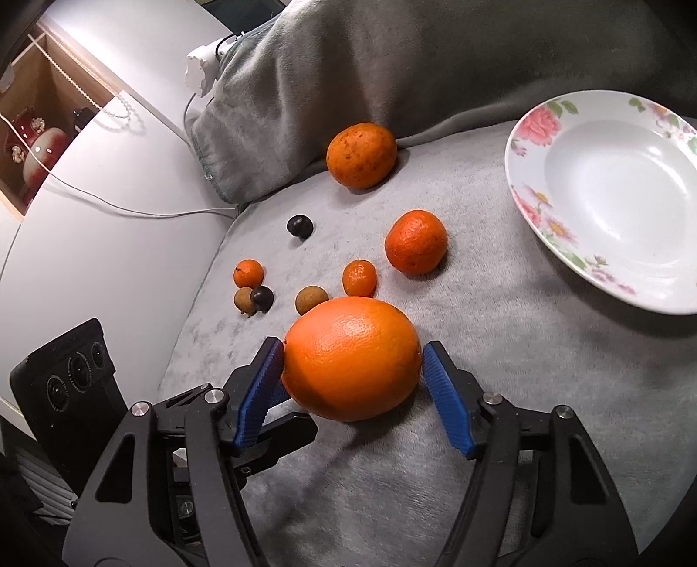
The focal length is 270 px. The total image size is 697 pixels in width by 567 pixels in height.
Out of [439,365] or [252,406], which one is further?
[439,365]

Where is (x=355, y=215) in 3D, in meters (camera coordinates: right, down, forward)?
(0.005, -0.056, 0.247)

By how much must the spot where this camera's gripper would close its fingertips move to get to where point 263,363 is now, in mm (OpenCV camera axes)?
(-34, -3, -35)

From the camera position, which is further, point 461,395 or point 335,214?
point 335,214

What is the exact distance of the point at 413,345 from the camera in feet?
0.367

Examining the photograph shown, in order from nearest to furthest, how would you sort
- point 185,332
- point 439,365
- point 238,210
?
point 439,365
point 185,332
point 238,210

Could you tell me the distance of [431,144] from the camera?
0.236 m

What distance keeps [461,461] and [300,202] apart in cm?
32.4

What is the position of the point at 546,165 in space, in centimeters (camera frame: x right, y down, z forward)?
(12.3, -6.9, 12.5)

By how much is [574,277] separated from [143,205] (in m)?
0.549

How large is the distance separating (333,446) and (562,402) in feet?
0.411

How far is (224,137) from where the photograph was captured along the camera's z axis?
0.352 metres

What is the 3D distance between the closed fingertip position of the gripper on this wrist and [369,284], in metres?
0.060

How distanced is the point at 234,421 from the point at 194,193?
19.14 inches

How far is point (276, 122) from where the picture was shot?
289 mm

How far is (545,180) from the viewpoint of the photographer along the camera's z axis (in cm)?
12.1

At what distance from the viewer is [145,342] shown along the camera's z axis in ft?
1.130

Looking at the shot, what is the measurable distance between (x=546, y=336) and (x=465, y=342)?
4.3 centimetres

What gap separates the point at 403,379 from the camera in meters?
0.106

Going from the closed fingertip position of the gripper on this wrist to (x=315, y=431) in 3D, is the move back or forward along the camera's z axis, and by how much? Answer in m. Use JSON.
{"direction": "back", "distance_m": 0.021}

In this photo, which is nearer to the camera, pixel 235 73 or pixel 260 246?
pixel 235 73

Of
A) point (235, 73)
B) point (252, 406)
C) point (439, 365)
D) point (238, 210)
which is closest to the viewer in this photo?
point (252, 406)

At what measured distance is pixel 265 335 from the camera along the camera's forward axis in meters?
0.237

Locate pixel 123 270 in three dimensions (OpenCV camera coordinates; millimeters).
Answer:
(-372, -9, 324)

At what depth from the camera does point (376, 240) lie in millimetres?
211

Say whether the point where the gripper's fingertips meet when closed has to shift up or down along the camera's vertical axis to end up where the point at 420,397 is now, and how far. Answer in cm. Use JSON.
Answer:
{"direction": "down", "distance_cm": 2.6}

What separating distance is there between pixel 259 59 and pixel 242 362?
1.050 feet
